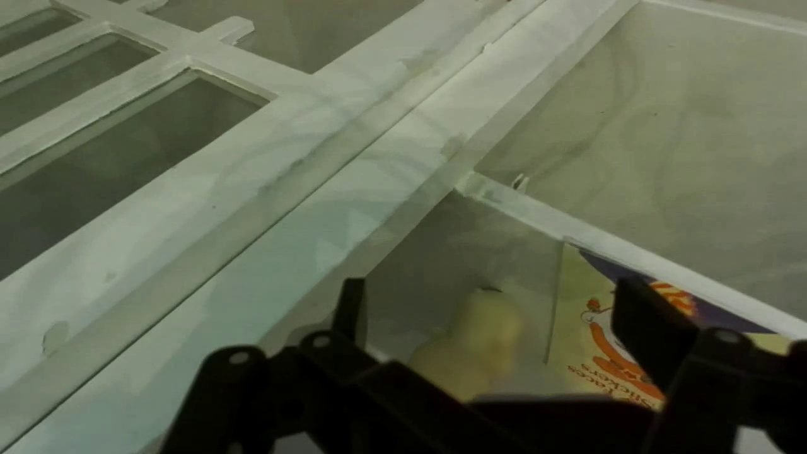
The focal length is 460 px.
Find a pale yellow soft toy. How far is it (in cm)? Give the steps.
Pixel: (463, 358)
Edges: (453, 324), (505, 376)
Size in pixels = √((505 − 453)² + (376 − 324)²) = 74 px
Physical size ≈ 4.8 cm
Distance from the camera = focal length × physical size / size in pixels = 460 × 4.8 / 74 = 29.8 cm
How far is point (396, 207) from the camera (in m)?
0.239
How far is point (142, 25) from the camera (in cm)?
35.3
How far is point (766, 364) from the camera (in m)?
0.112
